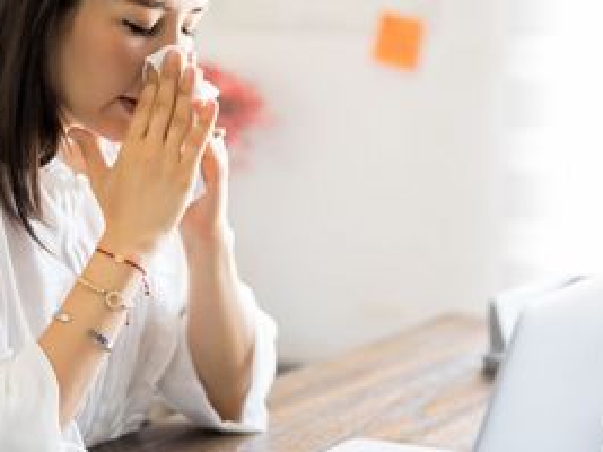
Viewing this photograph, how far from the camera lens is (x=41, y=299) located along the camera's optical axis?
1.60 meters

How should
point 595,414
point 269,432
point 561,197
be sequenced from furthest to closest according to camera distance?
1. point 561,197
2. point 269,432
3. point 595,414

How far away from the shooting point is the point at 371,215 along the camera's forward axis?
3085mm

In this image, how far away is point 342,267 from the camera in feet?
10.3

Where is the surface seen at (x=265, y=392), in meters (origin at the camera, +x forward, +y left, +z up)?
(1.73, 0.04, -0.17)

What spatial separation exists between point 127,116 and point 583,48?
140 centimetres

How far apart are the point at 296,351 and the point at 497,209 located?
0.49 metres

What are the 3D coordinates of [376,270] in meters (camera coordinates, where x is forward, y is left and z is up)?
(3.10, -0.14, -0.08)

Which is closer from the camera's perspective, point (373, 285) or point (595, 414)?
point (595, 414)

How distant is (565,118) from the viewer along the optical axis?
286cm

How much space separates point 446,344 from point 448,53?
1.02m

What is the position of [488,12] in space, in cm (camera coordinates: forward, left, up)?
(290, -32, 36)

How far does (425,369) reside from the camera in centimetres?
192

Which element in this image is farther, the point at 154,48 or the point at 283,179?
the point at 283,179

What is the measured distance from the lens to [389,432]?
1.68m

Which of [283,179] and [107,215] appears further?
[283,179]

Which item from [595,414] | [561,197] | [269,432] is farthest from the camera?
[561,197]

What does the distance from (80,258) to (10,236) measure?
5.3 inches

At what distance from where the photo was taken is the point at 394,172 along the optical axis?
3048mm

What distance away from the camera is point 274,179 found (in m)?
3.16

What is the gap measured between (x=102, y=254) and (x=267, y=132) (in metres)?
1.68

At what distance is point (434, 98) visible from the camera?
2986 mm

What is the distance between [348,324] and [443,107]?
0.45m
